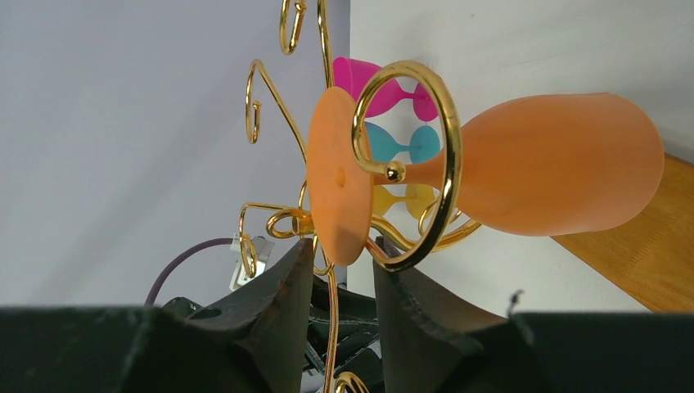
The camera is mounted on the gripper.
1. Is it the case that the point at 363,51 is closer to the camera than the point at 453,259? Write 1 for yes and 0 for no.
0
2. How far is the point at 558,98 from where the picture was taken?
Looks like 19.1 cm.
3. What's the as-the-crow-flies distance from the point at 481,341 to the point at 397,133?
I'd say 63.2 cm.
